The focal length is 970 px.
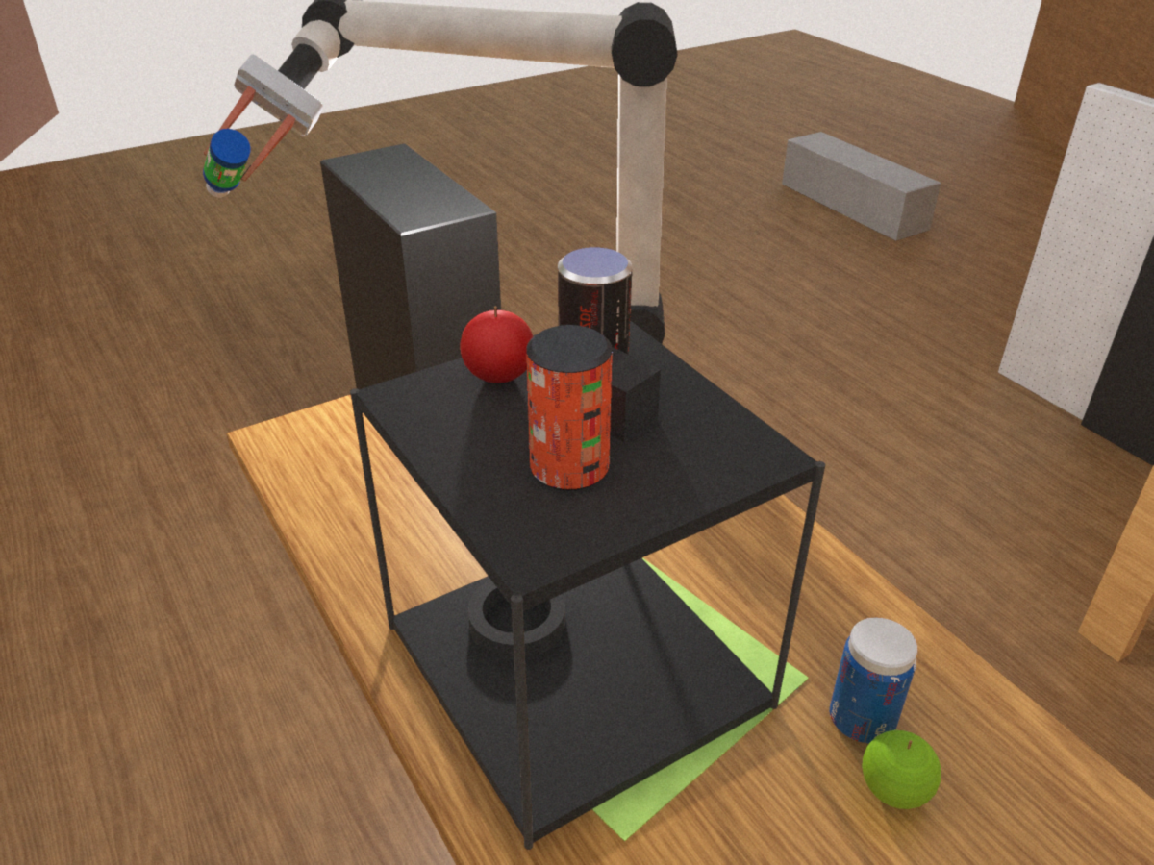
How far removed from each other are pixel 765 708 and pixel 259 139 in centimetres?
462.7

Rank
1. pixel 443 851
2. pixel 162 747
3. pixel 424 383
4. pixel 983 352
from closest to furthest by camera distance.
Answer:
pixel 424 383 → pixel 443 851 → pixel 162 747 → pixel 983 352

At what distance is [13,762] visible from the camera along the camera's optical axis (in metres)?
1.99

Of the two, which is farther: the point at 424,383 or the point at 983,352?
the point at 983,352

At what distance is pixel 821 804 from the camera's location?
3.035 ft

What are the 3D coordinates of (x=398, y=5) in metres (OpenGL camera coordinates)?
(-0.238, 0.569, -1.293)

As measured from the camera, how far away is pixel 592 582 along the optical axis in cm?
113.5

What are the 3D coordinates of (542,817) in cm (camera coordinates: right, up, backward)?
(-3.1, -35.5, -89.4)

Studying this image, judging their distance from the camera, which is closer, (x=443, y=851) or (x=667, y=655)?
(x=667, y=655)

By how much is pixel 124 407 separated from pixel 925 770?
2.76 metres

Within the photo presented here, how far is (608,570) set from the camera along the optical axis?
0.74 meters

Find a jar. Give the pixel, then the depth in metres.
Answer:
(873, 679), 0.920 metres

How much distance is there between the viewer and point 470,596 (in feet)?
3.67

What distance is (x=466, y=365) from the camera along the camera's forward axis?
0.90m

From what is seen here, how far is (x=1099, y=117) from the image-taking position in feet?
8.60

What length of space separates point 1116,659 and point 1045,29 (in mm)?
3963

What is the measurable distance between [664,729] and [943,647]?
345 mm

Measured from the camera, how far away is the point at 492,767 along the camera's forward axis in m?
0.94
